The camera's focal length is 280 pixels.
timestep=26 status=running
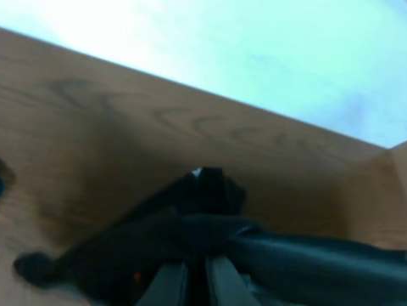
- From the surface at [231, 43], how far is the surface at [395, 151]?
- Taking depth into account, the surface at [231, 43] and the surface at [395, 151] are 80.8cm apart.
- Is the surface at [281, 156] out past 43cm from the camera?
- Yes
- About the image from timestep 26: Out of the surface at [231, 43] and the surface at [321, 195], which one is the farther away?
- Between the surface at [321, 195] and the surface at [231, 43], the one that lies farther from the camera is the surface at [321, 195].
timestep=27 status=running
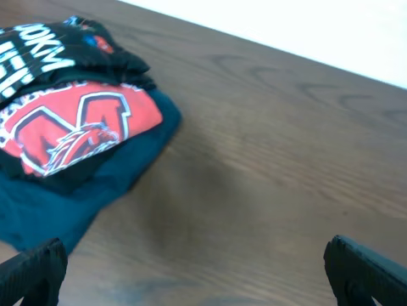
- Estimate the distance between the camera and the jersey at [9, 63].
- The distance between the lens and the jersey at [9, 63] is 28.7cm.
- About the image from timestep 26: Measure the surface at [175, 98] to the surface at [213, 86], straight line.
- The real-world distance between the surface at [175, 98] and the surface at [213, 86] is approximately 10.2cm.
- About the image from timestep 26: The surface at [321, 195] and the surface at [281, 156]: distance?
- As the crow flies, the surface at [321, 195] to the surface at [281, 156] is 15.0cm.
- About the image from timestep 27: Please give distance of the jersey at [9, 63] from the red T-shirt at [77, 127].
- The distance of the jersey at [9, 63] from the red T-shirt at [77, 127] is about 9.8cm.
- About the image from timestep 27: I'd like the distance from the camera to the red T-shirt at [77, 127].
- From the lens, the red T-shirt at [77, 127] is about 29.7cm away.
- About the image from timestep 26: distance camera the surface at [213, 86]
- Measured from the camera, the surface at [213, 86] is 66.8cm away.
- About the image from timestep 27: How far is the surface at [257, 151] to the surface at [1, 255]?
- The real-world distance between the surface at [257, 151] and the surface at [1, 255] is approximately 40.7cm.
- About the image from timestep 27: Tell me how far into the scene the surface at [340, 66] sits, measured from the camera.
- The estimated depth of the surface at [340, 66] from the camera is 65.7cm.
